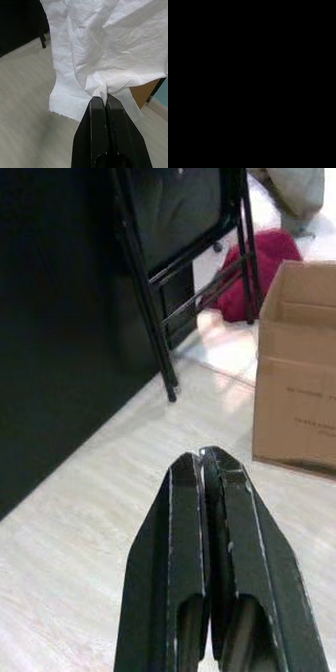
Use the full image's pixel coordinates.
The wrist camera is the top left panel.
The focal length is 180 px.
distance camera the crumpled white paper tissue near (121, 38)
I need it in centimetres.
9.6

distance camera the spot at (99, 44)
I need it in centimetres.
10.0

Is it the spot at (35, 101) or the spot at (120, 67) that's closer to the camera?
spot at (120, 67)

What's the distance to the spot at (82, 68) from the camera position in centimetres?
10.6

Identify whichever of the spot at (150, 14) and the spot at (158, 125) lies farther from the camera.
spot at (158, 125)

What's the depth of the spot at (63, 35) in this frame in centimetres?
11.6

